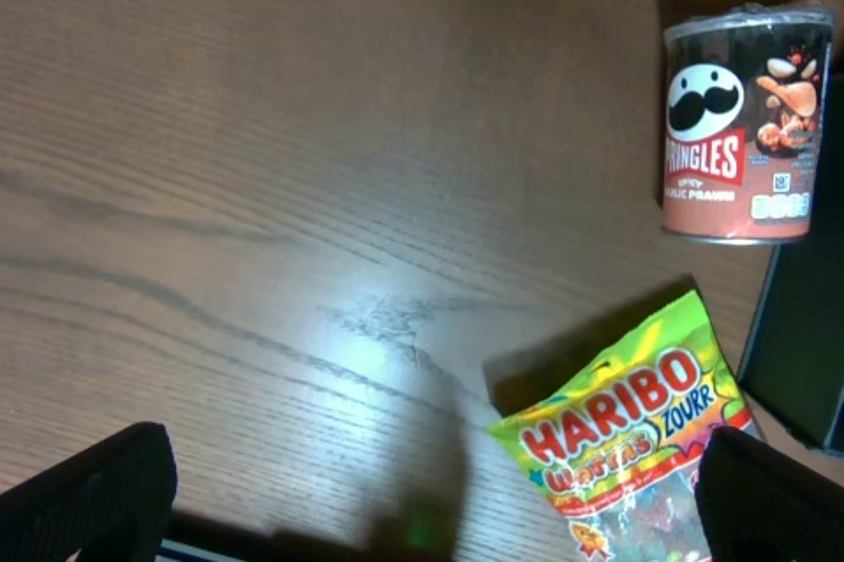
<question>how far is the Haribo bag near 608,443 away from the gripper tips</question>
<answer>Approximately 26.2 cm.</answer>
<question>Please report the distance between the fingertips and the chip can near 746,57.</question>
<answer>Approximately 23.6 cm.</answer>
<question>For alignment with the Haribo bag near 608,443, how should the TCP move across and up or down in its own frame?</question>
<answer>10.2 cm right; 16.8 cm down.</answer>
